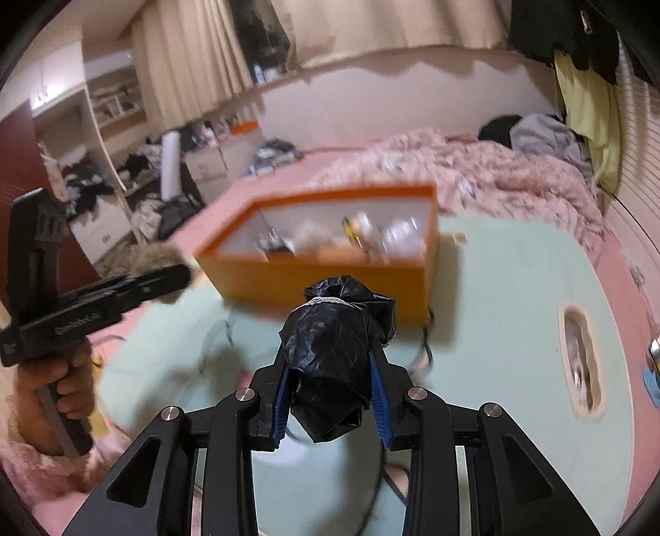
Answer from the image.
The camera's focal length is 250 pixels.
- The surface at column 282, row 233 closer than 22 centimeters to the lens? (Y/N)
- N
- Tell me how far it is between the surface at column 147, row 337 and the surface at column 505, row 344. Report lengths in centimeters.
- about 41 centimeters
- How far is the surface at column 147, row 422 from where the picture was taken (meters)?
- about 0.18 meters
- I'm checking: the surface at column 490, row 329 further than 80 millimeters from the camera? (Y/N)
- Y
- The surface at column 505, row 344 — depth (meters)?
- about 0.16 meters
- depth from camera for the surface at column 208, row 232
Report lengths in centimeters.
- about 94 centimeters
